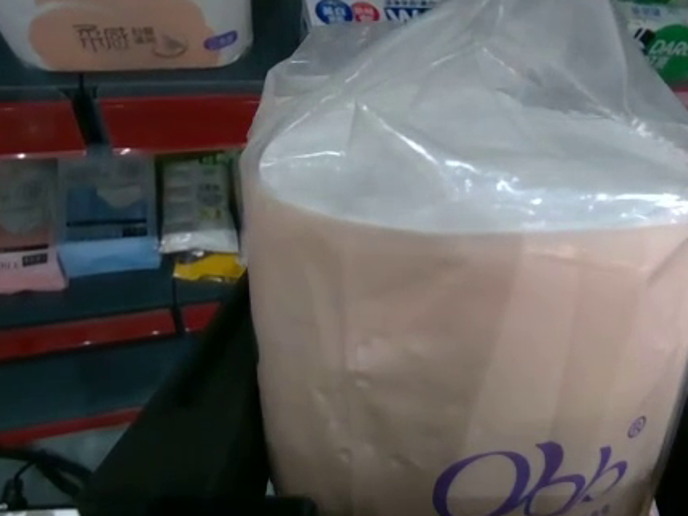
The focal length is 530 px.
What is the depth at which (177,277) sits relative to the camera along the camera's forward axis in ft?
2.519

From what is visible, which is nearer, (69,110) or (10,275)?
(69,110)

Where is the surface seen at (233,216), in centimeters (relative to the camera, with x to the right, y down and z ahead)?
(-15.5, -5.8, 77.4)

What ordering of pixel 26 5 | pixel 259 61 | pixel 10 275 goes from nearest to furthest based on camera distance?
pixel 26 5, pixel 259 61, pixel 10 275

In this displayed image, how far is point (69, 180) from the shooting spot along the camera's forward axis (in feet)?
2.488

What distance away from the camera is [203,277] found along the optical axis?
772mm

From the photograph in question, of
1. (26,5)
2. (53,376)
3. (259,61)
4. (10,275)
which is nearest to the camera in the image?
(26,5)

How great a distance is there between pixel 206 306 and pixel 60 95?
1.407ft

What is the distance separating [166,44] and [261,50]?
2.65 inches

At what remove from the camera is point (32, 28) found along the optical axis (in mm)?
345

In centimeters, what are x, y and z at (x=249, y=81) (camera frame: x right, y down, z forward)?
(-6.7, -12.7, 39.3)

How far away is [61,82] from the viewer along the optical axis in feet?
1.229

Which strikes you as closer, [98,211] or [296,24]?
[296,24]

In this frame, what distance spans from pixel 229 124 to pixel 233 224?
38.2 cm

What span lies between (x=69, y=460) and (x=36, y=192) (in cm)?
59.8

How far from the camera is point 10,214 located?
73.5 centimetres

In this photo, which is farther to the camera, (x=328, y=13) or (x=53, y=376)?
(x=53, y=376)

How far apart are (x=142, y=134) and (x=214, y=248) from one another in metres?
0.374

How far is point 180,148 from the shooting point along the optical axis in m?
0.407

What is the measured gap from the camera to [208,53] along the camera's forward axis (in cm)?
38.2

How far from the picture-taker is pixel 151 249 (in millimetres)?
746

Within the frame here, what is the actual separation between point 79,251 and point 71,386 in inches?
18.72

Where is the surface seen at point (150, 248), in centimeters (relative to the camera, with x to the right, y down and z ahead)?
(-25.9, -1.2, 74.4)
